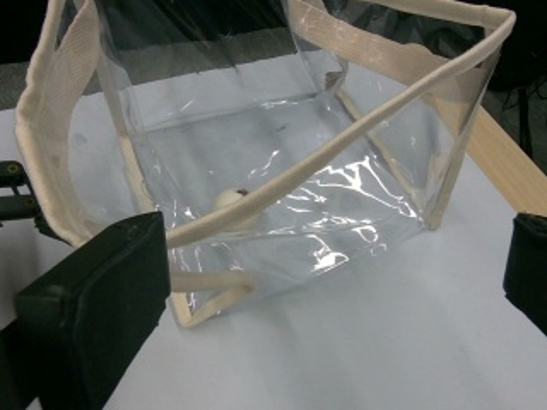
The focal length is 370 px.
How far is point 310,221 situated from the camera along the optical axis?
1.129 ft

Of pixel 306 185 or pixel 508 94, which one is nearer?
pixel 306 185

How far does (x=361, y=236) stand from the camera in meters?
0.339

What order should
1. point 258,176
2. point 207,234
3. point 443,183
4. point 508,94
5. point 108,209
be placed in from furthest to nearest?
point 508,94
point 258,176
point 108,209
point 443,183
point 207,234

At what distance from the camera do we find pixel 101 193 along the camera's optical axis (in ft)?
1.138

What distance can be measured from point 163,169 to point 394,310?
246 millimetres

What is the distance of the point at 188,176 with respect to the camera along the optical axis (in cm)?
36.2

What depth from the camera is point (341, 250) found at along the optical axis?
33.0 cm

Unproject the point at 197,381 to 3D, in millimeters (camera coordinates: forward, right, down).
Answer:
(271, -54, 127)

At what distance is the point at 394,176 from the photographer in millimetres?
377

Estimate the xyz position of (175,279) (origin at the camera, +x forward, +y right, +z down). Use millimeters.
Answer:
(174, -44, 34)

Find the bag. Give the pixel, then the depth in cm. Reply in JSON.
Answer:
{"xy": [286, 144], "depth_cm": 39.0}

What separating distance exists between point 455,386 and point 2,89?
1491 millimetres

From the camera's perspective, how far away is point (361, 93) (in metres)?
0.434

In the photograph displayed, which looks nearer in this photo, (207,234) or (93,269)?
(93,269)

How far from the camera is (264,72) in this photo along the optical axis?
441 millimetres

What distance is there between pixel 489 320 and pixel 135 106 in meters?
0.399

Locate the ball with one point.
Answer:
[228,200]

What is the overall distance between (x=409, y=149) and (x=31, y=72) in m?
0.338
